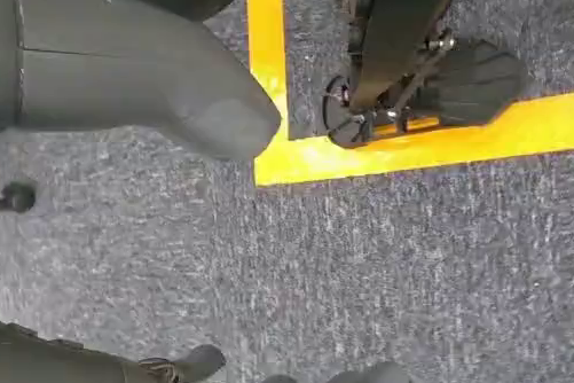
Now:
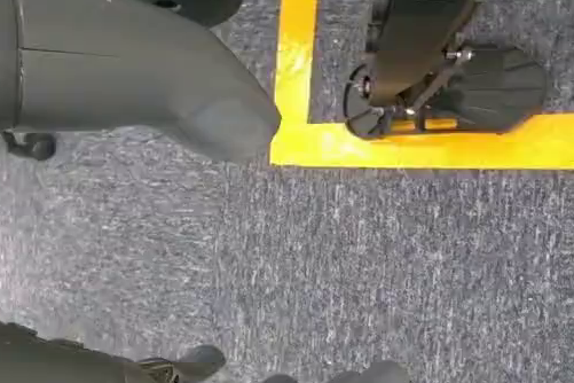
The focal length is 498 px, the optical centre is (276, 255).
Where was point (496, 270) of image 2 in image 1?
[498, 259]
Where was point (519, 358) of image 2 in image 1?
[534, 345]
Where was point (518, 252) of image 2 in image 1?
[517, 239]
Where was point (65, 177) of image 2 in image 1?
[48, 226]
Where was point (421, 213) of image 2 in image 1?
[414, 214]
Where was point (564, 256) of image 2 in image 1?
[563, 236]
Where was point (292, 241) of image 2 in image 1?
[288, 259]
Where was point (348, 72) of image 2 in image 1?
[323, 86]
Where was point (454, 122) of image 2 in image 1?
[435, 119]
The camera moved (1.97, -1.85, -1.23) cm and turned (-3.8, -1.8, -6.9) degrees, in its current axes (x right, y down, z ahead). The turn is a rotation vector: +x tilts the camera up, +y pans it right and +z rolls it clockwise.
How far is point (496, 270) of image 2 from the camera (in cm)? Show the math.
Same point in image 1: (498, 259)
Lens distortion: small
Corrected for the turn = (498, 259) rotated by (3.8, 1.8, 6.9) degrees = (517, 254)
Disparity in x = 517 − 496 = 21 px
Pixels from centre = 517 − 276 = 241 px
Depth = (focal length × move right − pixels from centre × move ahead) / disparity = (498 × 1.97 − 241 × (-1.23)) / 21 = (981.06 − (-296.43)) / 21 = 1277.49 / 21 = 60.8 cm
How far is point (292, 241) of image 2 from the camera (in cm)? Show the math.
Same point in image 1: (288, 259)
Lens distortion: small
Corrected for the turn = (288, 259) rotated by (3.8, 1.8, 6.9) degrees = (305, 228)
Disparity in x = 305 − 292 = 13 px
Pixels from centre = 305 − 276 = 29 px
Depth = (focal length × move right − pixels from centre × move ahead) / disparity = (498 × 1.97 − 29 × (-1.23)) / 13 = (981.06 − (-35.67)) / 13 = 1016.73 / 13 = 78.2 cm
